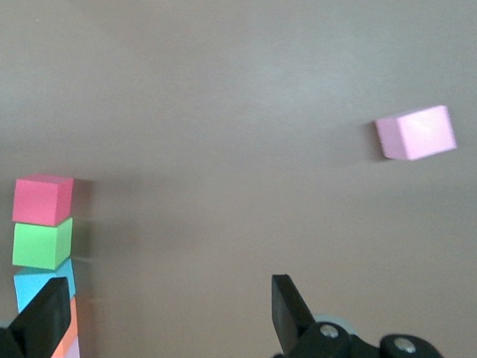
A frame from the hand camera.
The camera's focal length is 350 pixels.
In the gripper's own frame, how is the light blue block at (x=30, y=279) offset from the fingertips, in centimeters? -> Left by 21.4 cm, down by 14.8 cm and forward by 30.0 cm.
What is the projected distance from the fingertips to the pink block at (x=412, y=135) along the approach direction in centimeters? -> 29.1 cm.
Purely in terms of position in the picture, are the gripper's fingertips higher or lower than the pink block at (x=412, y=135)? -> Lower.
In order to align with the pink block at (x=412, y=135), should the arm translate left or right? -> Right.
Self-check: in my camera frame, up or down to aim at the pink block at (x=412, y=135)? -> Up.
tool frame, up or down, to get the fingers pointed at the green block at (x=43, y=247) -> Down.
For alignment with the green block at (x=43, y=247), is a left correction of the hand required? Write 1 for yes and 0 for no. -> 1
